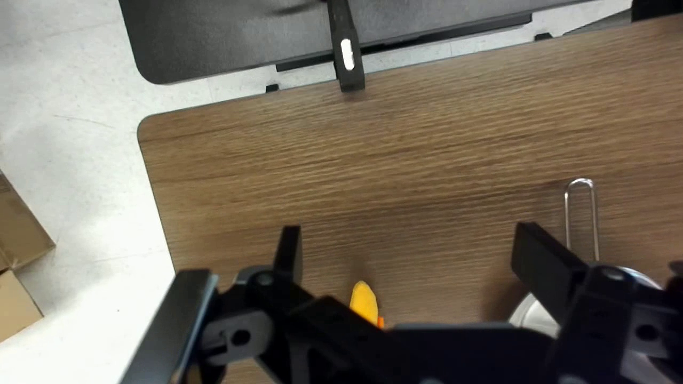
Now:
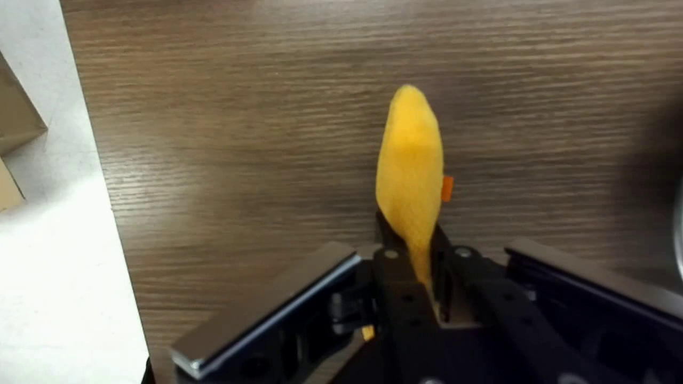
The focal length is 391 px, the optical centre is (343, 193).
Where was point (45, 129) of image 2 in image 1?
[53, 246]
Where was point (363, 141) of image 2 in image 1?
hidden
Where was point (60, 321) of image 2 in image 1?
out of view
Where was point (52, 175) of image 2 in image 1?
[61, 286]
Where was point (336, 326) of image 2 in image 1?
on the gripper
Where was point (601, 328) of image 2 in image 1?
on the gripper
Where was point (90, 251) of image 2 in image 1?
[99, 350]
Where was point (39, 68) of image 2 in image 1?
[47, 195]
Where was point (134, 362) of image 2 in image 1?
out of view
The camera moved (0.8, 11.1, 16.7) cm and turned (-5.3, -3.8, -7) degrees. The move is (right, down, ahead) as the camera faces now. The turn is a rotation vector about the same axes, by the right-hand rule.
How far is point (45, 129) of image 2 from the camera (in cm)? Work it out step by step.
In image 1: (53, 246)
Lens distortion: small
Corrected for the turn = (53, 246) rotated by (5.3, 3.8, 7) degrees = (90, 176)
Disparity in y = 176 - 129 = 47 px
Pixels from centre = 176 - 193 = -17 px
Depth = (focal length · move down - pixels from centre · move ahead) / disparity = (391 · 11.1 - (-17) · 16.7) / 47 = (4340.1 - (-283.9)) / 47 = 4624 / 47 = 98.4 cm
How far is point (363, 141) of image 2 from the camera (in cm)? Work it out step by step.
In image 1: hidden, so can't triangulate
Depth ≈ 18.5 cm
